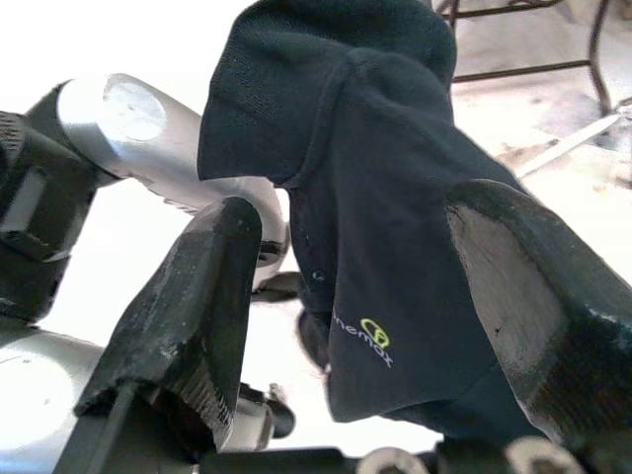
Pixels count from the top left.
Is point (301,183) at a shallower depth than point (624,285)?
A. Yes
B. No
B. No
Find the real distance, not the image one, between point (546,210) and point (208,272).
A. 26.9 centimeters
B. 55.8 centimeters
C. 13.0 centimeters
D. 6.3 centimeters
D. 6.3 centimeters
Of point (16,305) and point (208,272), is the latter farther from the camera?
A. Yes
B. No
B. No
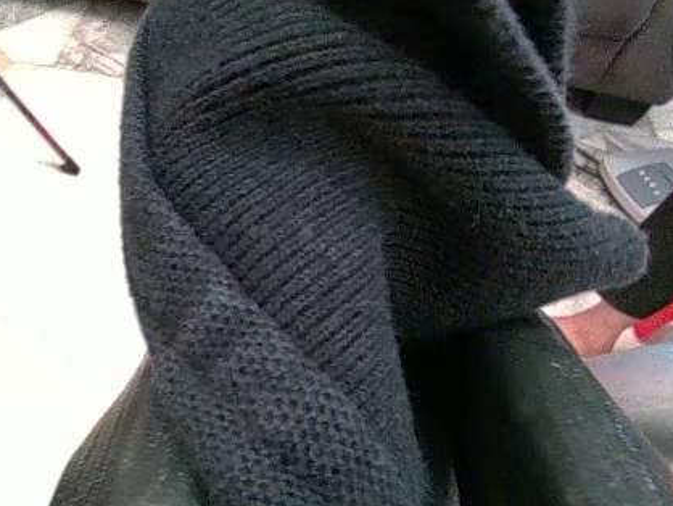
Find the real distance, not the image one, between point (363,99) and point (81,463).
A. 0.4 centimeters
B. 2.0 centimeters
C. 4.4 centimeters
D. 0.9 centimeters
C. 4.4 centimeters
Of point (356,313) and point (71,157), is the latter farther from the camera?
A. Yes
B. No
A. Yes
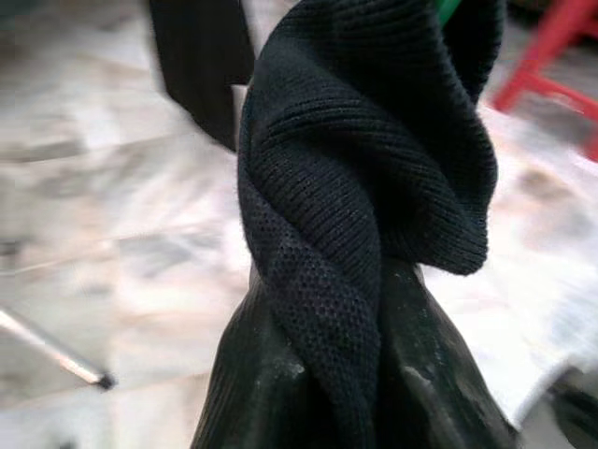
Find the real distance, not the image one, between point (159,301) and point (68,418).
A. 14.1 centimeters
B. 7.1 centimeters
C. 28.0 centimeters
D. 3.6 centimeters
C. 28.0 centimeters
Of point (432,223) and point (161,358), is the latter farther from the camera?
A. Yes
B. No
A. Yes
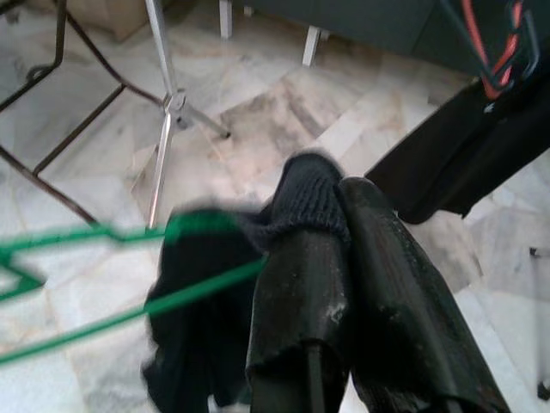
Find the real distance, not the image one, between point (142,173) and point (211,173).
A. 10.4 centimeters
B. 21.0 centimeters
C. 7.3 centimeters
D. 14.8 centimeters
B. 21.0 centimeters
Of point (323,245) and point (211,173), is the latter farther from the camera?
A. Yes
B. No
A. Yes
